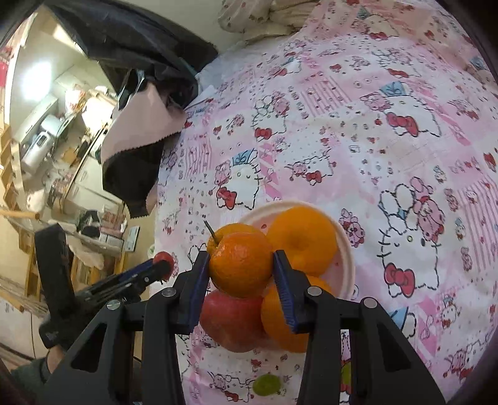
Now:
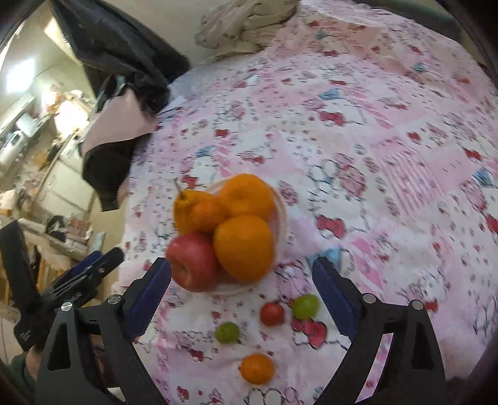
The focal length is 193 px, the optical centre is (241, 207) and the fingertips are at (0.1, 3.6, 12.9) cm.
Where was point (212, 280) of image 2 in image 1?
[254, 341]
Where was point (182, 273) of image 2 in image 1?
[219, 334]
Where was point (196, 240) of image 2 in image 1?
[236, 302]
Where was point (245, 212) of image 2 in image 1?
[304, 270]
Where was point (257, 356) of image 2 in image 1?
out of view
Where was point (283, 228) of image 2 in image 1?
[346, 281]
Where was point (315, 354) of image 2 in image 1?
out of view
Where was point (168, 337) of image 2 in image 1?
[201, 374]
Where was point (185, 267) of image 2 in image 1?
[222, 330]
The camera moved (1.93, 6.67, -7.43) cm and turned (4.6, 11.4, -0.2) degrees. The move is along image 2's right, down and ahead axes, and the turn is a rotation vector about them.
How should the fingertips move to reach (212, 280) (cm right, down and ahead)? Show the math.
Same point in image 1: (254, 341)
Lens distortion: too large to triangulate
Estimated depth: about 22.3 cm
Right of the camera: about -3.5 cm
Down from the camera: about 9.0 cm
From the fingertips = (right, down, depth) - fingertips = (-3.5, 9.0, 22.3) - (0.1, 3.6, 12.9) = (-3.6, 5.4, 9.4) cm
Between the fingers? no
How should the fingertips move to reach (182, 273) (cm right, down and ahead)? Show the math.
Same point in image 1: (219, 334)
Lens distortion: too large to triangulate
Estimated depth: about 22.8 cm
Right of the camera: about -7.5 cm
Down from the camera: about 8.6 cm
From the fingertips = (right, down, depth) - fingertips = (-7.5, 8.6, 22.8) - (0.1, 3.6, 12.9) = (-7.6, 5.0, 9.9) cm
Between the fingers? no
